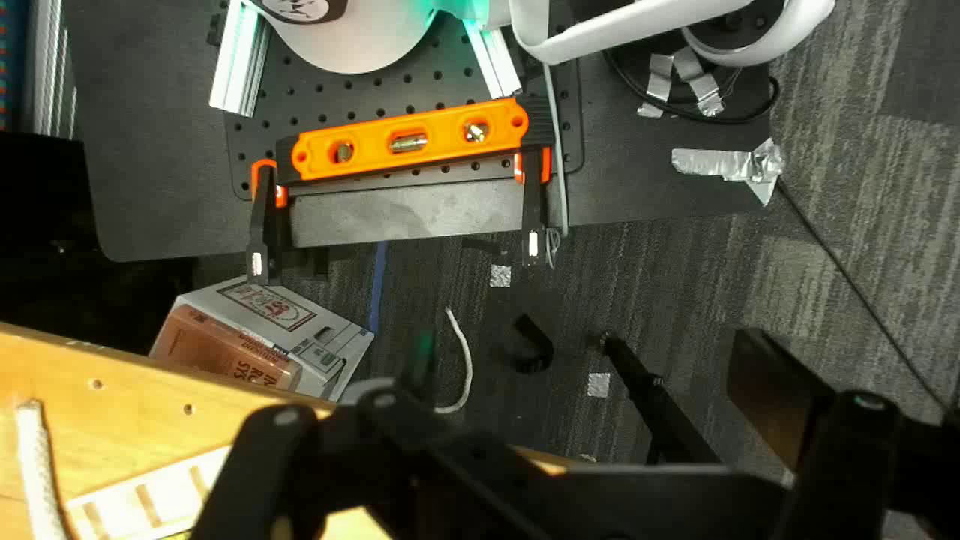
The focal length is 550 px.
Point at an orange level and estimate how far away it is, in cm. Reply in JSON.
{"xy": [484, 128], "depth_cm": 44.6}
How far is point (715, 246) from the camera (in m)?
1.327
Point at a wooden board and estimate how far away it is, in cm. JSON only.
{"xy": [138, 415], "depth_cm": 45.8}
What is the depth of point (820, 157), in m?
1.274
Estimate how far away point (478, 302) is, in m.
1.381
